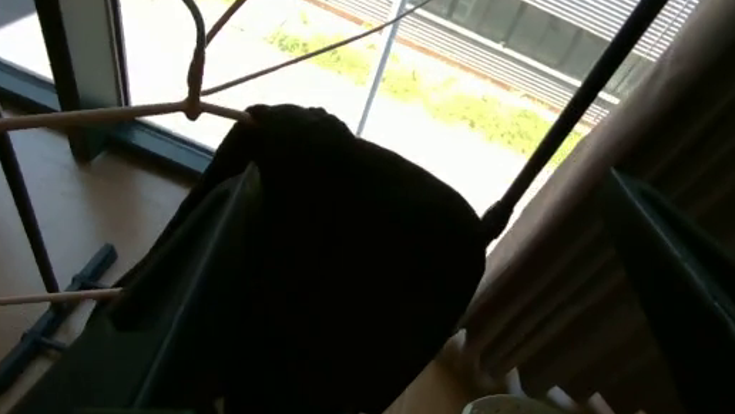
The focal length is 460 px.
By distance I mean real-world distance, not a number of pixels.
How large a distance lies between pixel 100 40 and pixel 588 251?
114.8 cm

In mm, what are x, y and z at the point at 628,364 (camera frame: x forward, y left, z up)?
(1029, -612, -369)

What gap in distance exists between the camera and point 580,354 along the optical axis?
102.4cm

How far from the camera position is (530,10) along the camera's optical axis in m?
0.828

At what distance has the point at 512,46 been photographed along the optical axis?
88.5cm

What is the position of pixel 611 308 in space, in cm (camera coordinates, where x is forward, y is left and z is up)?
(93.1, -51.5, -21.2)

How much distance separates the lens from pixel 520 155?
1053 mm

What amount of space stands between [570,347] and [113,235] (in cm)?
114.6

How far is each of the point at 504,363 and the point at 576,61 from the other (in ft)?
2.348

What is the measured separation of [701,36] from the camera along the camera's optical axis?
0.583m

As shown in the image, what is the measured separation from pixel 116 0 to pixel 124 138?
1.372ft

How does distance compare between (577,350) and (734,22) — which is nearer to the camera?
(734,22)

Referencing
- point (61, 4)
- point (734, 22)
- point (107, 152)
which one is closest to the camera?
point (734, 22)

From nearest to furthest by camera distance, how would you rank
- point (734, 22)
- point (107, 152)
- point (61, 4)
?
point (734, 22) < point (61, 4) < point (107, 152)

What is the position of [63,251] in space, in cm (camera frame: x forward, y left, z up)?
(113.3, 71.7, -10.4)

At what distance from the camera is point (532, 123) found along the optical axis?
98.3 centimetres

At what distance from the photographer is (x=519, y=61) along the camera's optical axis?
35.56 inches

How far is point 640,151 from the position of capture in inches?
27.38

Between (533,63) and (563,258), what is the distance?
391mm

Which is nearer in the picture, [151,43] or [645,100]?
[645,100]

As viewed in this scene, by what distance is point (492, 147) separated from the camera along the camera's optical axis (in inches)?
41.60

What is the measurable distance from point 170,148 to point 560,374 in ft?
4.060
